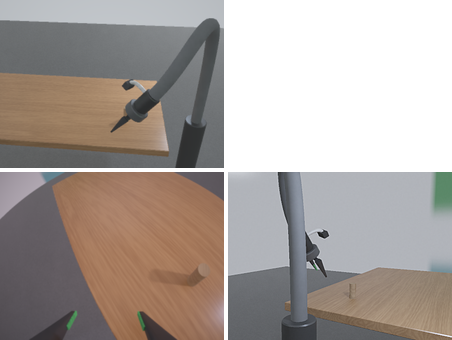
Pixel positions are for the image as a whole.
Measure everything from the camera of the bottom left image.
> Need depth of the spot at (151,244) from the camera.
That's 269 mm.
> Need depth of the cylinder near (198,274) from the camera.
That's 162 mm.
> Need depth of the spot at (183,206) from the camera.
That's 313 mm.
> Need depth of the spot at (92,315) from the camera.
That's 907 mm.
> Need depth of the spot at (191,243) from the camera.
That's 248 mm.
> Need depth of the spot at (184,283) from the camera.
That's 209 mm.
